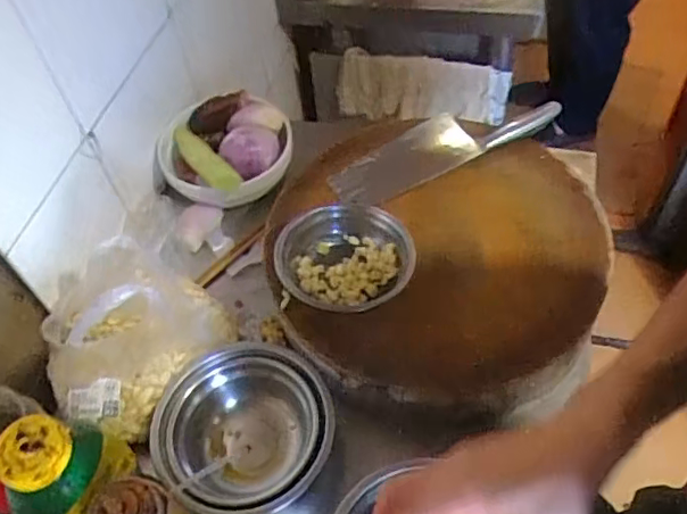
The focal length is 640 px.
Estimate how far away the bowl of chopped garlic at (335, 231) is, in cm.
69.4
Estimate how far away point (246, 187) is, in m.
0.86
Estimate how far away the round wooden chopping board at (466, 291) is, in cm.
74.2
